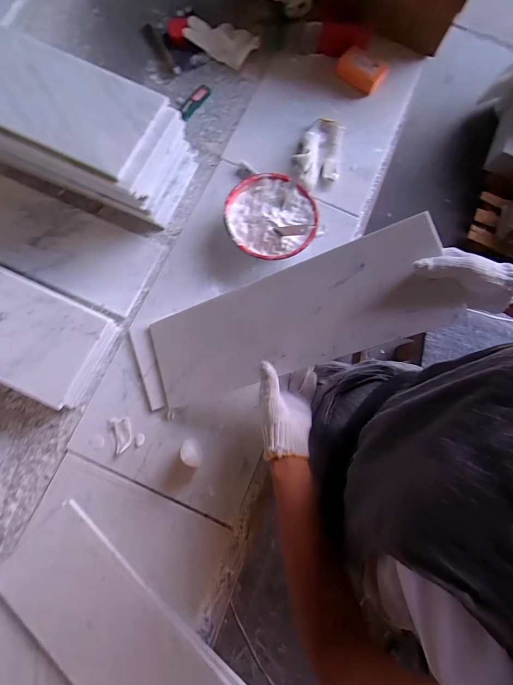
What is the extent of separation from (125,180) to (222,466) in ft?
1.539

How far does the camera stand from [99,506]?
0.523 meters

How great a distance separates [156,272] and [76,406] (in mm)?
276

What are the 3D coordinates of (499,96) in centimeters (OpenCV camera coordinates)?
(104.2, -105.4, 139.4)

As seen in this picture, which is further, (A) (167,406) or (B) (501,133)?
(B) (501,133)

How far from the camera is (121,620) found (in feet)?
1.591

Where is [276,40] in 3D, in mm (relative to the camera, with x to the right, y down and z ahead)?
(42, -640, 688)

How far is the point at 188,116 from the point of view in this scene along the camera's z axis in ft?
2.201

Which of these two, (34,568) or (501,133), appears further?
(501,133)

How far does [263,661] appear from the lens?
4.015 ft

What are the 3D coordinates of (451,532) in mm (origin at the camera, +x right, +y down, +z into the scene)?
(112, 109, 186)

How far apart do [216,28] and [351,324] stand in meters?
0.709

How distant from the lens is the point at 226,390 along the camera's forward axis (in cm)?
52.4

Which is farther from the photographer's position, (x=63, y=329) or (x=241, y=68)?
(x=241, y=68)

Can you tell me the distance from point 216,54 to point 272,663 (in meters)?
1.919

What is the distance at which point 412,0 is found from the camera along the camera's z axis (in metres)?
0.579

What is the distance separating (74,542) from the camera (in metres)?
0.501

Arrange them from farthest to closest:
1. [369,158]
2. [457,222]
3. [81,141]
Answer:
1. [457,222]
2. [369,158]
3. [81,141]

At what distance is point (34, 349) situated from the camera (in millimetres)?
505

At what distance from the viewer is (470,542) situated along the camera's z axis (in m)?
0.177

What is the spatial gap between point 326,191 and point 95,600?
2.601ft

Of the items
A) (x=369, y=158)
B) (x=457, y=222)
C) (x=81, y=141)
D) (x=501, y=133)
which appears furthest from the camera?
(x=457, y=222)

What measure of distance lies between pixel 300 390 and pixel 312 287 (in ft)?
0.516
